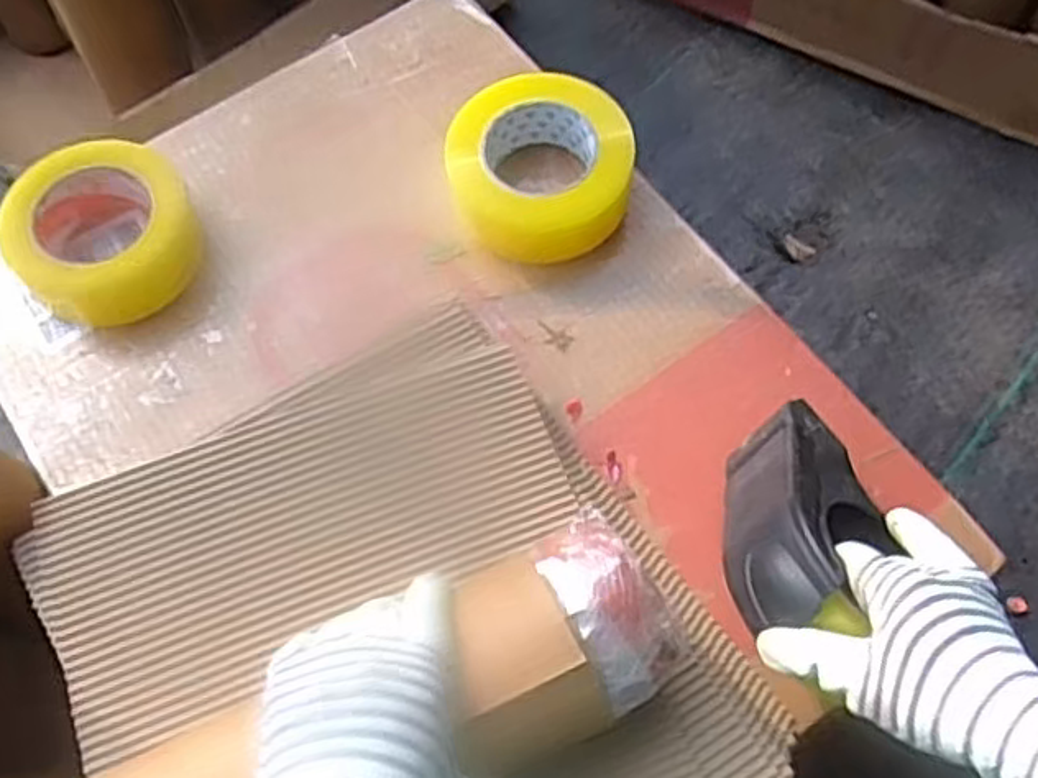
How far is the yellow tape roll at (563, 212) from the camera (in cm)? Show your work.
Edges: (539, 72), (539, 265)
Physical span ≈ 13.9 cm
Apparent span = 265 - 72 = 193 px
Focal length ≈ 980 px
Distance from the camera = focal length * physical span / apparent span = 980 * 13.9 / 193 = 70.6 cm
